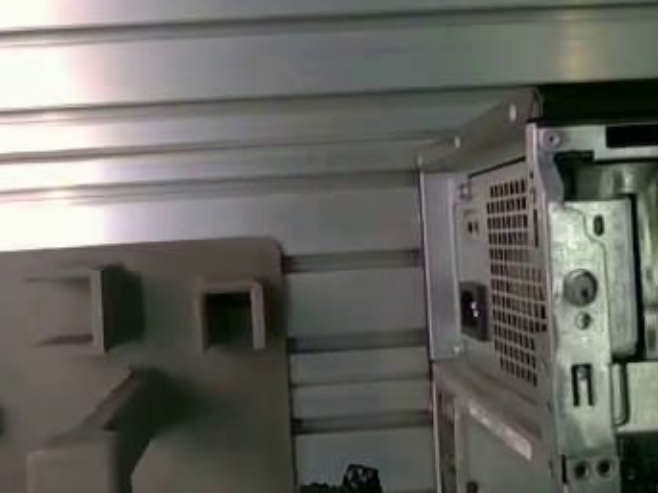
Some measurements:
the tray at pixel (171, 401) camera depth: 37 cm.
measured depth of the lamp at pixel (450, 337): Not in view.
